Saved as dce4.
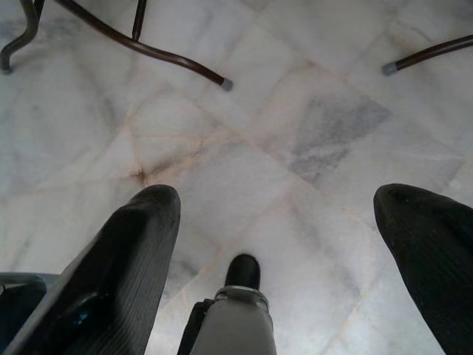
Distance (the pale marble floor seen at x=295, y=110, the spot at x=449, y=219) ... 655 mm.
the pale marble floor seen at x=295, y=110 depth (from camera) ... 697 mm.
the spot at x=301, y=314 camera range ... 612 mm.
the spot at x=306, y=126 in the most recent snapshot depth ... 685 mm.
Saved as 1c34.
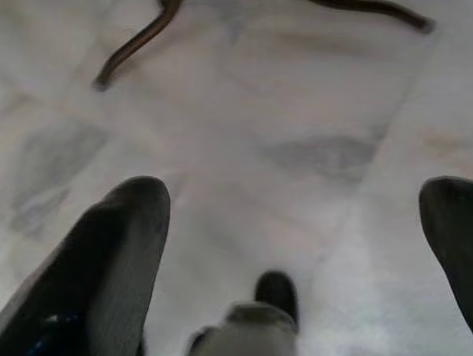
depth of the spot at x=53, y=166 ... 806 mm.
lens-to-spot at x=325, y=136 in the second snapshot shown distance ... 680 mm.
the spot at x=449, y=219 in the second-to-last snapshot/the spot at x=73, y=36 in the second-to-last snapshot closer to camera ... The spot at x=449, y=219 in the second-to-last snapshot.
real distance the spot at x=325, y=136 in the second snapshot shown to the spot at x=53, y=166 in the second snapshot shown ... 558 mm.
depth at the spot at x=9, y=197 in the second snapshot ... 810 mm.
